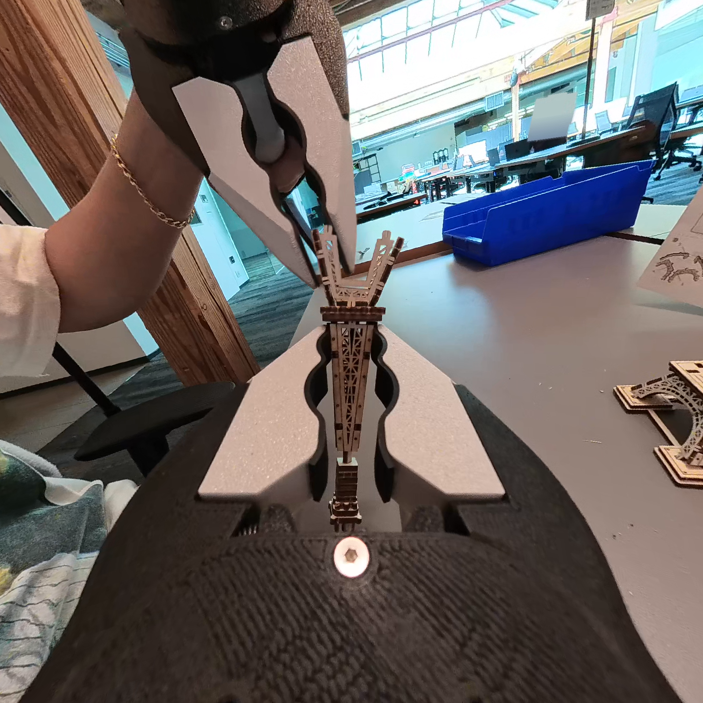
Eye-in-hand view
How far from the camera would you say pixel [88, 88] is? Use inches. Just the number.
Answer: 24.1
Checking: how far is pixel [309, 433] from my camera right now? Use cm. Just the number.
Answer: 7.6
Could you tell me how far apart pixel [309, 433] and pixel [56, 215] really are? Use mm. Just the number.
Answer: 3575
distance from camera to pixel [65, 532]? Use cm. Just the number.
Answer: 23.6
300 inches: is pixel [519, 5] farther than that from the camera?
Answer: Nope
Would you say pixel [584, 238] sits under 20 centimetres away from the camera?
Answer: Nope
